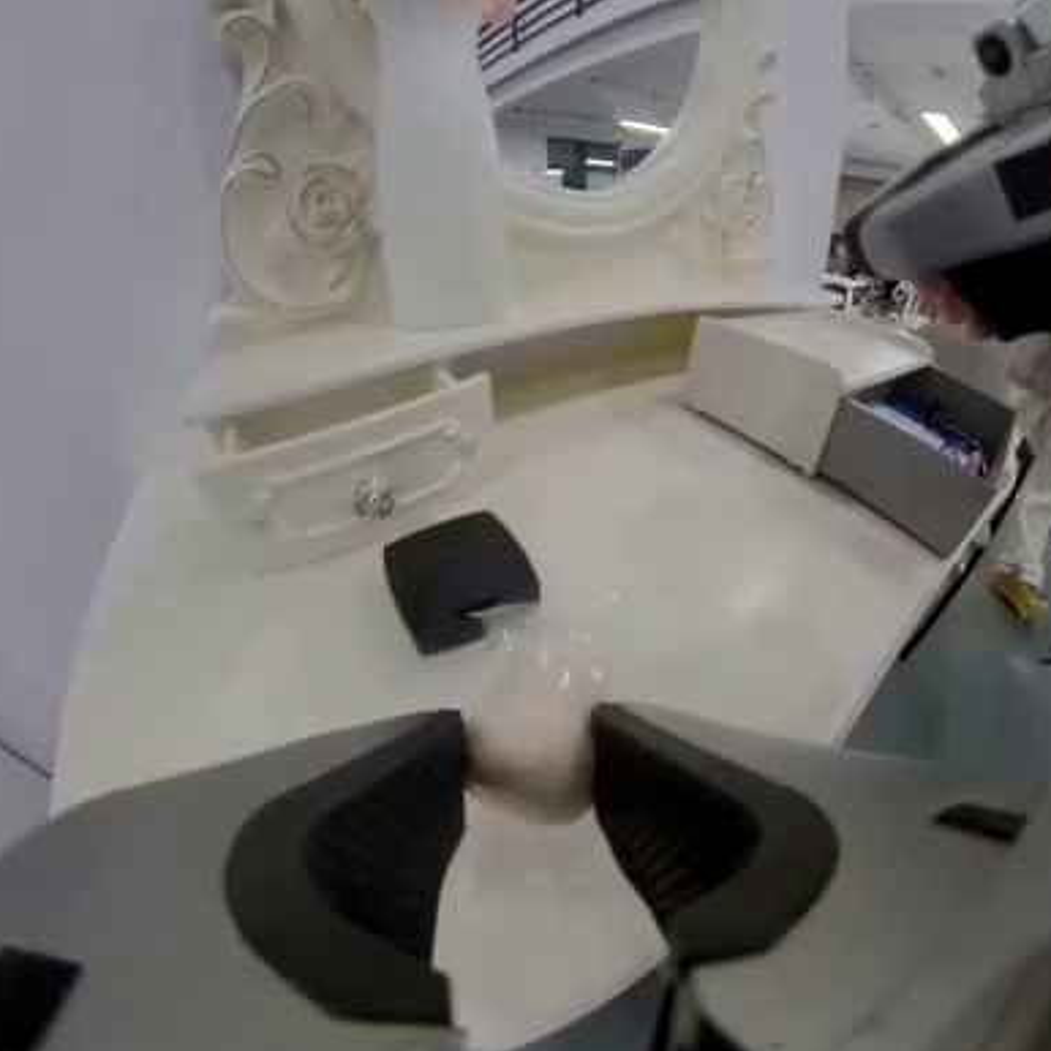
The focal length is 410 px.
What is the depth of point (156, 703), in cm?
15.9
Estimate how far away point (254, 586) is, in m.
0.219
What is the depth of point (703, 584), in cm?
20.2
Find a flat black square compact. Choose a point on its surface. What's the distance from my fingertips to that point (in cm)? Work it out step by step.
Where the fingertips would meet: pixel (530, 698), depth ≈ 11.0 cm
Flat black square compact: pixel (458, 578), depth ≈ 18.9 cm
Ahead = object depth − fingertip depth = 18.9 − 11.0 = 7.9 cm
Right of the fingertips ≈ -2.8 cm
Down from the fingertips ≈ -2.1 cm
Straight-line distance = √(ahead² + right² + down²) = √(7.9² + (-2.8)² + (-2.1)²) = 8.6 cm
